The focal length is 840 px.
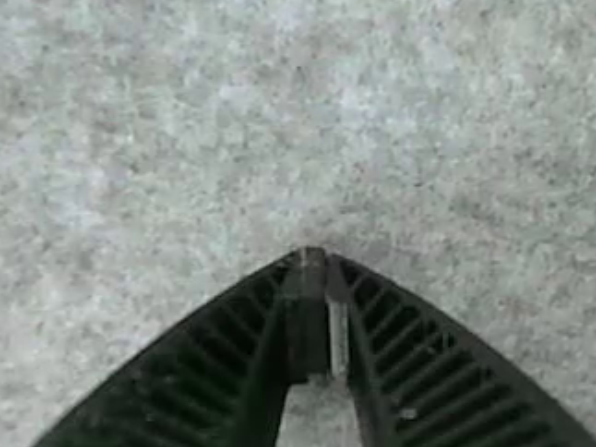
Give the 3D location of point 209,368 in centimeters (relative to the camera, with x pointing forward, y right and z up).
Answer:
(10.2, -1.0, -1.7)

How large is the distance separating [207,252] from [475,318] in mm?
42

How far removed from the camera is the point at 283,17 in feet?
0.405

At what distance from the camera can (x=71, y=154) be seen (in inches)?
5.00

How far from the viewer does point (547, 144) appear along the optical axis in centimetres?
12.5

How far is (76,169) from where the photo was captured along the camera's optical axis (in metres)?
0.127

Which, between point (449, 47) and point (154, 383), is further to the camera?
point (449, 47)

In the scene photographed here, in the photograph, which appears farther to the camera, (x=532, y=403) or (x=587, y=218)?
(x=587, y=218)

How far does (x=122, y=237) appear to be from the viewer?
0.421 ft

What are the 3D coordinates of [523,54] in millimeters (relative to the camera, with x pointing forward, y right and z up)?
(123, 34, 25)

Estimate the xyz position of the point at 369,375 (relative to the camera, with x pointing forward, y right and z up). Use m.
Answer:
(0.099, 0.008, -0.017)

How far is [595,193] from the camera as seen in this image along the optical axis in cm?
12.6

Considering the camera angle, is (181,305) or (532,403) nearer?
(532,403)

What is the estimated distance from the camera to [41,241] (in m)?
0.129

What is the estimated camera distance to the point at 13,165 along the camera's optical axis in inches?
5.01

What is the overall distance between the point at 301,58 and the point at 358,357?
0.151ft

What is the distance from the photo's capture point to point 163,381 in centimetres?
9.9

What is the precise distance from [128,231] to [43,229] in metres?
0.012

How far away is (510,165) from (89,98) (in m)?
0.064

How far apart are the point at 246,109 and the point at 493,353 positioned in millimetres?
52

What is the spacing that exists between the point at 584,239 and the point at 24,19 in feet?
0.295
